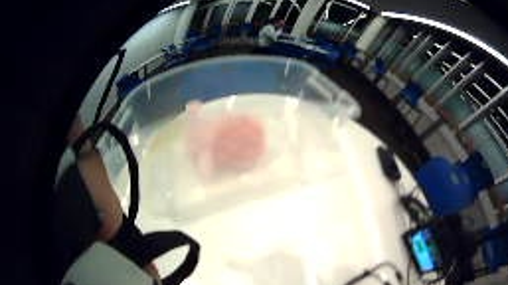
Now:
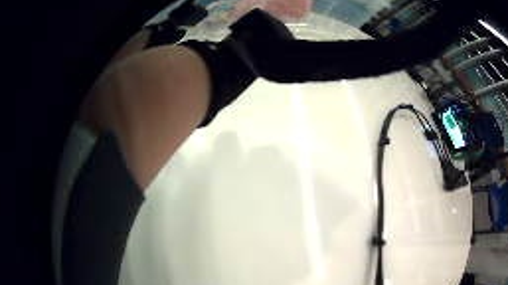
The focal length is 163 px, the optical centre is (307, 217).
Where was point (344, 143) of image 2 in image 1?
out of view
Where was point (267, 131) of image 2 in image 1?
out of view
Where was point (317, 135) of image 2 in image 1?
out of view
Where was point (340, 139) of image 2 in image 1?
out of view
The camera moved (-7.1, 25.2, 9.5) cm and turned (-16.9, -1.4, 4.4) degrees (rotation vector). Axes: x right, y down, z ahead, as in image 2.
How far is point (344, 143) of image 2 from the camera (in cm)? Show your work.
Same point in image 1: out of view, so can't triangulate
Estimated depth ≈ 17.5 cm
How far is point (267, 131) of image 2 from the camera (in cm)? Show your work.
Same point in image 1: out of view, so can't triangulate
Estimated depth ≈ 14.9 cm
